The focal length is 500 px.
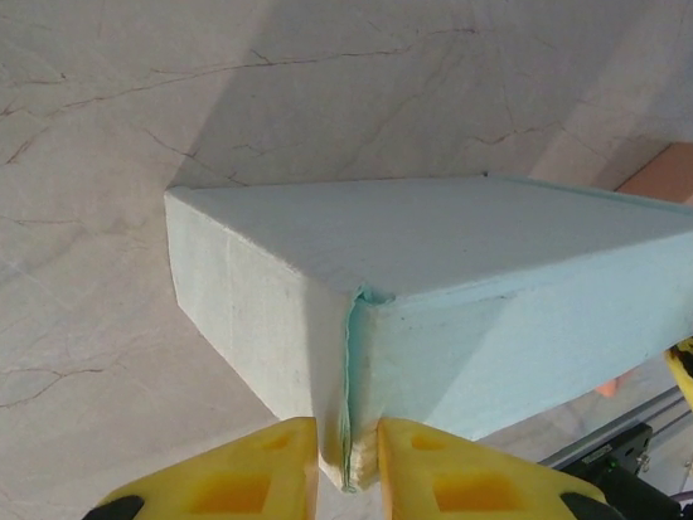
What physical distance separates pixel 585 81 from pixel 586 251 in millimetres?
189

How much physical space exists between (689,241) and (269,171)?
133mm

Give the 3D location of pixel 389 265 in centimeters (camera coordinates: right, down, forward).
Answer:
(0.9, 0.1, 9.8)

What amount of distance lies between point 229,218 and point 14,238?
0.204 feet

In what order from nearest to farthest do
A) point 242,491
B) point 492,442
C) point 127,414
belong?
point 242,491 < point 127,414 < point 492,442

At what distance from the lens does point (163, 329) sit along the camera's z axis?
0.554ft

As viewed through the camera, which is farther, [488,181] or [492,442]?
[492,442]

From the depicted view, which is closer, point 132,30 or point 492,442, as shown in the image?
point 132,30

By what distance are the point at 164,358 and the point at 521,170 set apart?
0.631ft

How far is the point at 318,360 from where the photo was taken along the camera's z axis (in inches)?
3.64

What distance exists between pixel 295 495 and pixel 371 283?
3.8 cm

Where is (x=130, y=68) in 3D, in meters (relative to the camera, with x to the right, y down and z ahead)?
(-0.061, -0.054, 0.139)

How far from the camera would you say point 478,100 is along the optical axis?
221 millimetres

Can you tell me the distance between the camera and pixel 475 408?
0.10m

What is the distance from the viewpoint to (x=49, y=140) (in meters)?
0.13

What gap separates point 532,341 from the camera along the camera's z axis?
0.359 feet

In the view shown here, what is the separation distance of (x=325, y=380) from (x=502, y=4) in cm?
19.3

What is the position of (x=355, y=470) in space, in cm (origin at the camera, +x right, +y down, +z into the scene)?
(0.2, 3.8, 9.0)

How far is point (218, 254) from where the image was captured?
126 mm

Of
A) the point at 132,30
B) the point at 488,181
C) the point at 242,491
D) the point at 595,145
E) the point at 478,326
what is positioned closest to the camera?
the point at 242,491

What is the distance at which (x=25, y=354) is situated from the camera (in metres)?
0.15

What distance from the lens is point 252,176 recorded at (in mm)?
171

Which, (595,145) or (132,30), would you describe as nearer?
(132,30)
